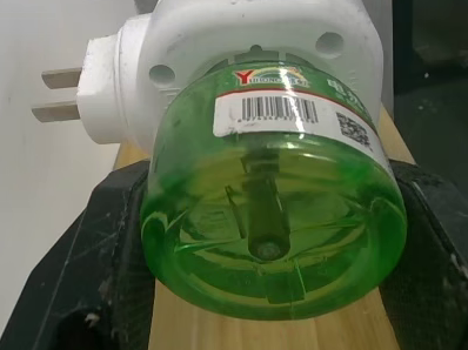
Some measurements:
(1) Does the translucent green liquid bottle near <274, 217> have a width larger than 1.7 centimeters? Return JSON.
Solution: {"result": true}
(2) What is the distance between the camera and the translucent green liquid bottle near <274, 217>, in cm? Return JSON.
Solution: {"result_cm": 7.1}
